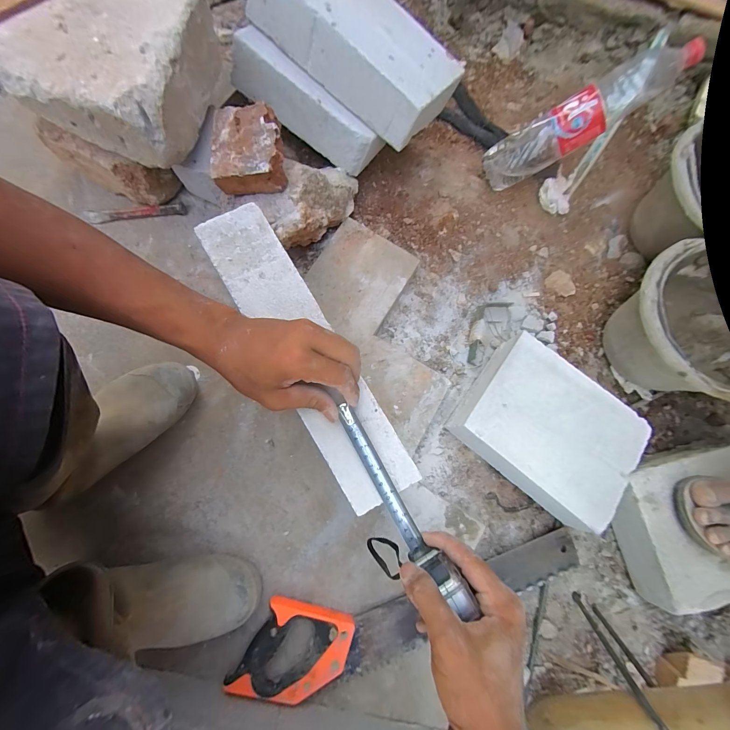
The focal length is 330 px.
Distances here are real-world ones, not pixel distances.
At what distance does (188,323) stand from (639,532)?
67.1 cm

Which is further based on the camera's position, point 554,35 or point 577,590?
point 554,35

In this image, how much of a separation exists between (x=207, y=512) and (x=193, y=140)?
53.2 centimetres

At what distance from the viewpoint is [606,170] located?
2.298 feet

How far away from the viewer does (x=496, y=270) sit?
64.4 centimetres

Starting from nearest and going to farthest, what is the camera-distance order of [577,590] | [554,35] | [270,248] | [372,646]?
1. [270,248]
2. [372,646]
3. [577,590]
4. [554,35]

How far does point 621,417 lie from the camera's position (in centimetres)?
51.0

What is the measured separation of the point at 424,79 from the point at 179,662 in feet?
3.047

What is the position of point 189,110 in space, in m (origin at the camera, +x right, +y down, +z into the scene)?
(-0.237, -0.343, 0.440)

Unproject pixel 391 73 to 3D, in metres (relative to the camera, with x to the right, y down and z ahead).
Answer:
(0.040, -0.438, 0.489)

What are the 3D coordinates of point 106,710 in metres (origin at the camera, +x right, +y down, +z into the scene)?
(-0.112, 0.151, 0.142)

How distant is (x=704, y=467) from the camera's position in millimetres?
510

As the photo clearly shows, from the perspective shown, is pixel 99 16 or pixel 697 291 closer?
pixel 99 16

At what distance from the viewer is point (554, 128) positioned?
0.575 m

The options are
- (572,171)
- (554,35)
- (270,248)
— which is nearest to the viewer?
(270,248)

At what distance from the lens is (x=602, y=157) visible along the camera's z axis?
2.295 feet

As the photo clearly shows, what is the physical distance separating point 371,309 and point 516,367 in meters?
0.252

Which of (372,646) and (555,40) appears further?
(555,40)

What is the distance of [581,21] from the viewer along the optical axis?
743 mm

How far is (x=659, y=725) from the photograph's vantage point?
321 millimetres

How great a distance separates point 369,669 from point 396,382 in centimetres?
41.0

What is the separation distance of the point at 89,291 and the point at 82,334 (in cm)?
34.9

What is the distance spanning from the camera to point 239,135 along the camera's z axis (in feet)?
1.485
